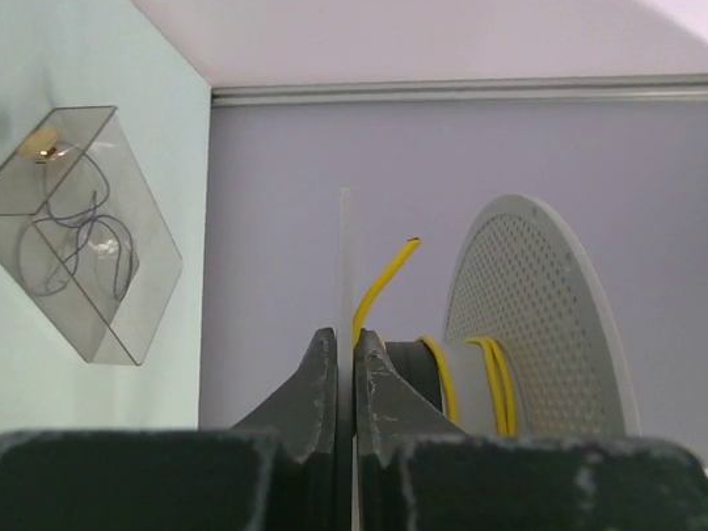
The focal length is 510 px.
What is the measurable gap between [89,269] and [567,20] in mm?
682

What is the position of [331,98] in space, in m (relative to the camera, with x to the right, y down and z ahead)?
(-0.041, -0.298, 0.925)

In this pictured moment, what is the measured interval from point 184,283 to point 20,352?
343 millimetres

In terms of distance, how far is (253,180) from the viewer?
946 millimetres

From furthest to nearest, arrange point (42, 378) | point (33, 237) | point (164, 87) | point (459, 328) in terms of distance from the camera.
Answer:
1. point (164, 87)
2. point (42, 378)
3. point (33, 237)
4. point (459, 328)

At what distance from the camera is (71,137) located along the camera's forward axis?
463 mm

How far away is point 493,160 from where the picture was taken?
0.898m

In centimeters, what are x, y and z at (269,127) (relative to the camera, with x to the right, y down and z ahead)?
(-15.6, -25.3, 95.1)

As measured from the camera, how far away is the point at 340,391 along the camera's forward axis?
98 millimetres

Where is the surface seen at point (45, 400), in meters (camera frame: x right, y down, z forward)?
(-0.303, 0.132, 0.495)

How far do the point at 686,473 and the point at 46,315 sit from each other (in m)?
0.561

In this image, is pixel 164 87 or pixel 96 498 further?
pixel 164 87

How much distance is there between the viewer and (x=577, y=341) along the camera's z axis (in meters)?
0.136

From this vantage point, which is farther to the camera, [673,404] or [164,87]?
[673,404]

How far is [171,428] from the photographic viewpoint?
2.487ft

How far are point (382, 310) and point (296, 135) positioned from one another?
0.354m

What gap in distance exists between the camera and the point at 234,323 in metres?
0.928

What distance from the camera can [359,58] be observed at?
815 mm

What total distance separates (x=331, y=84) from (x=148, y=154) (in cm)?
36.8

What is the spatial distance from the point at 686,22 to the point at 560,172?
0.269 metres

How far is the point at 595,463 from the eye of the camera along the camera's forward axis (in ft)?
0.107

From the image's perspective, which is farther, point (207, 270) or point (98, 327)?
point (207, 270)

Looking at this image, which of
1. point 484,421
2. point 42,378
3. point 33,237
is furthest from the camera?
point 42,378
